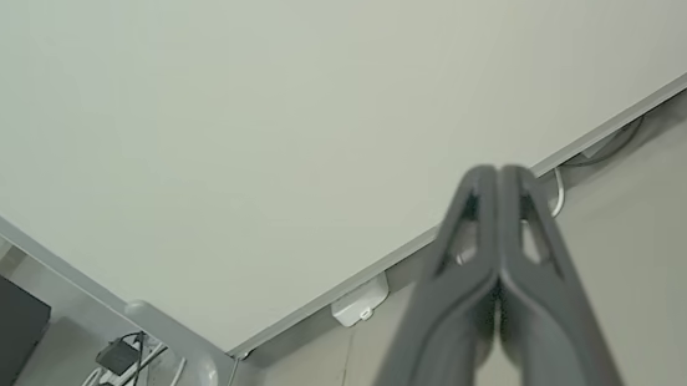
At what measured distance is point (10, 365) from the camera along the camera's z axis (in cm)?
213.4

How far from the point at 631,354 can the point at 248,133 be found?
52.8 centimetres

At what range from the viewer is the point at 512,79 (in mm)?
725

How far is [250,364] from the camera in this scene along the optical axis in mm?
1157

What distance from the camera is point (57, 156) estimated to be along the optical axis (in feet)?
2.839

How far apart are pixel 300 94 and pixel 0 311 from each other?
1.816 metres

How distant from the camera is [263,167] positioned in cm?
84.3

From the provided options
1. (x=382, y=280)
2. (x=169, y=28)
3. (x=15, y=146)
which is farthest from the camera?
(x=382, y=280)

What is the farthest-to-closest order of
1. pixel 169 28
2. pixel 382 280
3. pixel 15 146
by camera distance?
pixel 382 280
pixel 15 146
pixel 169 28

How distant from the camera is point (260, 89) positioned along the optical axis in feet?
2.543

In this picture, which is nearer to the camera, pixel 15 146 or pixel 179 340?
pixel 15 146

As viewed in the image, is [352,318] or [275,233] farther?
[352,318]

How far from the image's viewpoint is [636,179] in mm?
753

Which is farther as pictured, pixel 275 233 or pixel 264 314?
pixel 264 314

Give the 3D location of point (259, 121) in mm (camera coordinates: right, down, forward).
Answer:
(-101, -90, 803)

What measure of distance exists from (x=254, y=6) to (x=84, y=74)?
0.222 metres

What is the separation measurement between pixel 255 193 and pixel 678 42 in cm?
58.7

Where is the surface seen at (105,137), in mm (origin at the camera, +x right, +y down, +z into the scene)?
(-287, -71, 841)

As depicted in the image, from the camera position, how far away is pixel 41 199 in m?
0.911

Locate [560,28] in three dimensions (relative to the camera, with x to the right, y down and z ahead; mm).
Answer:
(252, -197, 680)

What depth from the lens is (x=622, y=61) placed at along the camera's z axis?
0.694 meters

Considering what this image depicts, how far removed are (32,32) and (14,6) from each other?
3.2cm

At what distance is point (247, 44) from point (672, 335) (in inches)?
22.54
